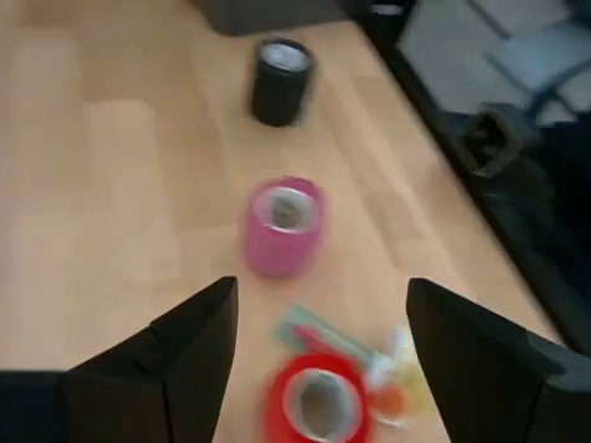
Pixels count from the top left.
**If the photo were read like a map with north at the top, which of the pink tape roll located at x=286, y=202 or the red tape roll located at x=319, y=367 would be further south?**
The red tape roll

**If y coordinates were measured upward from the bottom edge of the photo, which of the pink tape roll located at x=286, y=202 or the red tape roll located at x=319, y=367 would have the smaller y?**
The red tape roll

